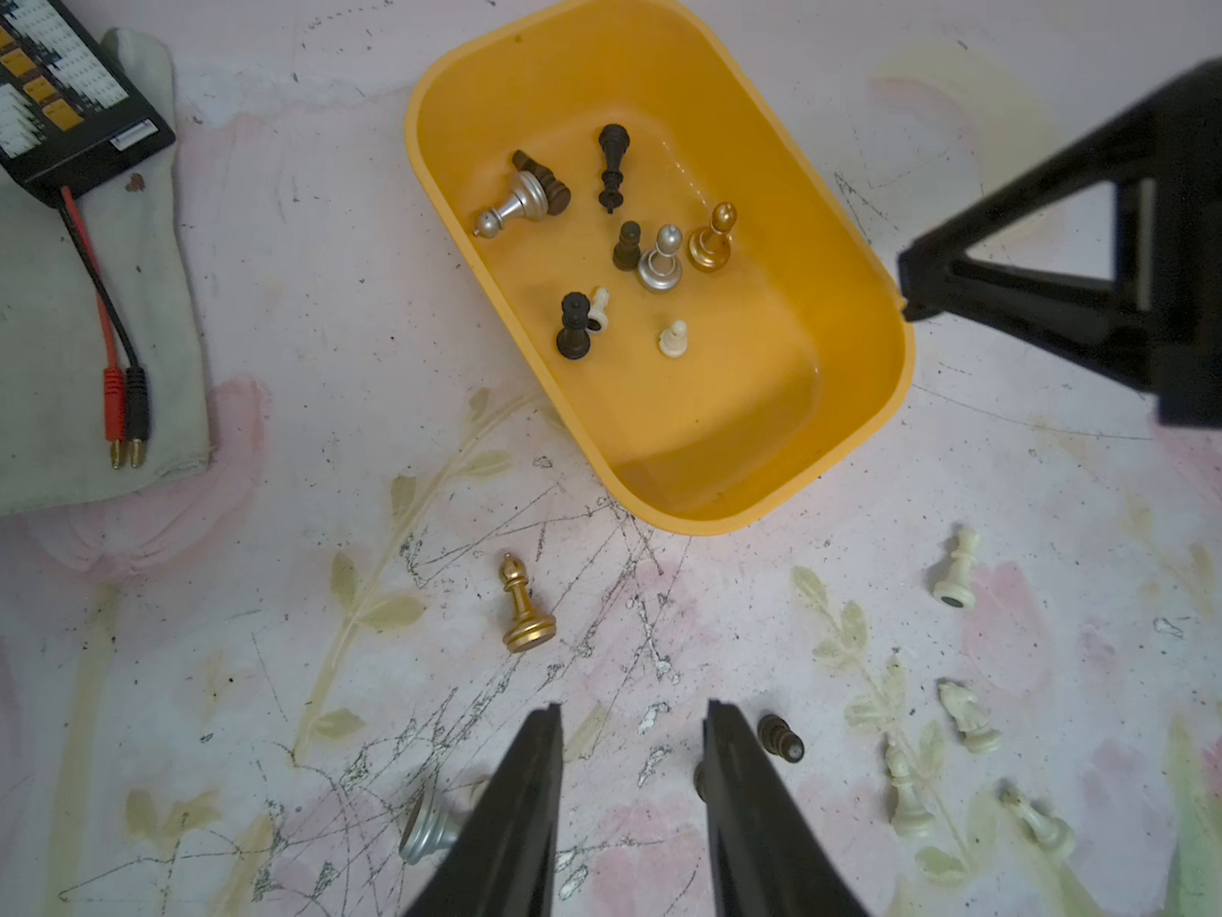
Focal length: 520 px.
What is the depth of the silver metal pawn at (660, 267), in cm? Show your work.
Actual size ≈ 3.4 cm
Edge pixels: (647, 287), (682, 235)
Size in the image = √((682 - 647)² + (287 - 235)²) = 63 px
Depth = focal length × actual size / size in the image = 520 × 3.4 / 63 = 28.1 cm
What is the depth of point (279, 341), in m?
0.267
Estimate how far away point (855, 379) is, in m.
0.265
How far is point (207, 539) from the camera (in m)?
0.243
